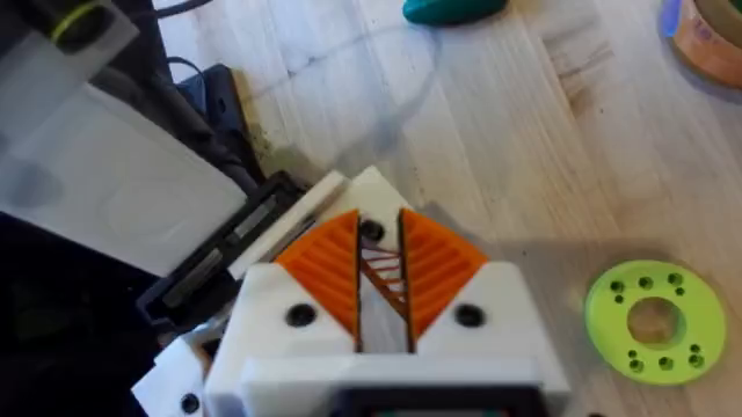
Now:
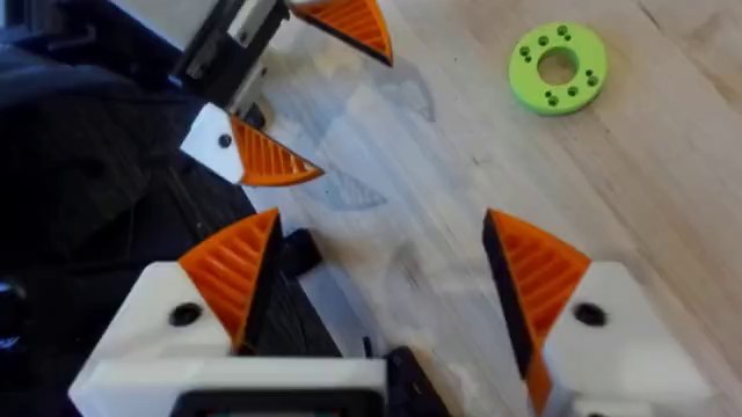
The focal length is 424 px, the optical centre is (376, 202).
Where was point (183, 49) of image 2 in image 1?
[161, 280]
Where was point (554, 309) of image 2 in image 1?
on the gripper
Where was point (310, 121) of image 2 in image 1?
hidden
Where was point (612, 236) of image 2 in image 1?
out of view
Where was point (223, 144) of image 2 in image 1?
[187, 406]
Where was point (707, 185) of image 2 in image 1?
out of view
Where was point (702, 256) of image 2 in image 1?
out of view
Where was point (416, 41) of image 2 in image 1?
[482, 214]
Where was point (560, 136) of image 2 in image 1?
[631, 400]
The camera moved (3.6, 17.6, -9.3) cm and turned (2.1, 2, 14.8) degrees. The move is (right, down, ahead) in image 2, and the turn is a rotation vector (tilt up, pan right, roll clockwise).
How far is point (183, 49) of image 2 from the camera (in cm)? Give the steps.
Same point in image 1: (161, 280)
Lens distortion: small
Without the rotation = (161, 280) rotated by (-2.1, -2, -14.8) degrees = (170, 353)
Parallax in y = 353 - 49 = 304 px
Pixels from centre = 353 - 202 = 151 px
Depth = (focal length * move down - pixels from centre * move ahead) / parallax = (424 * 17.6 - 151 * (-9.3)) / 304 = (7462.4 - (-1404.3)) / 304 = 8866.7 / 304 = 29.2 cm
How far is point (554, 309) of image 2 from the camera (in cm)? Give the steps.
Same point in image 1: it moves with the camera, so can't triangulate
Depth by eye ~ 12.6 cm
